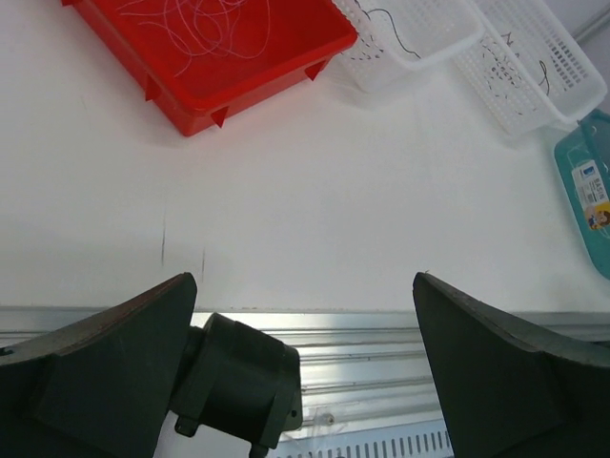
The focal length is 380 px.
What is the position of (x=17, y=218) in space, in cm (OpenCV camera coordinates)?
(-25.3, -1.9, 34.5)

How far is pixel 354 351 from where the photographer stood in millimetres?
431

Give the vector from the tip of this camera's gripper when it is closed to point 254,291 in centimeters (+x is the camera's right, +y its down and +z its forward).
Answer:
(-4.1, 4.0, 25.9)

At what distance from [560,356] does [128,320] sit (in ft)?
0.308

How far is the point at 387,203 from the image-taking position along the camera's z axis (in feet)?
1.720

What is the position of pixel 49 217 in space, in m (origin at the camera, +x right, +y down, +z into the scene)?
(-0.231, -0.021, 0.355)

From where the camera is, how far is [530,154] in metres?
0.719

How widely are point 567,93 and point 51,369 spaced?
1014 mm

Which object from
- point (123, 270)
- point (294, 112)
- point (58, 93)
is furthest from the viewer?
point (294, 112)

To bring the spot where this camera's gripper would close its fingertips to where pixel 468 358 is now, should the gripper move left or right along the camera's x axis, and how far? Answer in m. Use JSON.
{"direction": "right", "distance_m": 0.048}

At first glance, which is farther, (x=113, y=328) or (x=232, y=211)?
(x=232, y=211)

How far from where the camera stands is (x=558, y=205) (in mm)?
695

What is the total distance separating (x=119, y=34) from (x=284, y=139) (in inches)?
8.48

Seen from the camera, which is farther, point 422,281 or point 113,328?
point 422,281

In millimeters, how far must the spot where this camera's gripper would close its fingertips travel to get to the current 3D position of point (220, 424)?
127

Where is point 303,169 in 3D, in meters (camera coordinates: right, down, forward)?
(0.013, -0.091, 0.488)

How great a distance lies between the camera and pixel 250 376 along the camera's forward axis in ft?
0.778

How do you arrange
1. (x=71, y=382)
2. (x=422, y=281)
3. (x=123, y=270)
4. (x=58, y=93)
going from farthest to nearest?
(x=58, y=93) → (x=123, y=270) → (x=422, y=281) → (x=71, y=382)

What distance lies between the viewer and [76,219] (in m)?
0.363

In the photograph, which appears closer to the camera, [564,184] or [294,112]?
[294,112]

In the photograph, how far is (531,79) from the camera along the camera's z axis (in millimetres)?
616

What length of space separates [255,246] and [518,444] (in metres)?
0.365

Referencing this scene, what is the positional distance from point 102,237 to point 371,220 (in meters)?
0.322

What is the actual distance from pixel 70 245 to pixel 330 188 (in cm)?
30.3

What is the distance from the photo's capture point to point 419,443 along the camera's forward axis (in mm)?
426

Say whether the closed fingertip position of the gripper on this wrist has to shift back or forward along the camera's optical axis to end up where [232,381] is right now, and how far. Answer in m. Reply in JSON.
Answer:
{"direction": "forward", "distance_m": 0.083}

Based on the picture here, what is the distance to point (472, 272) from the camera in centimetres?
54.3
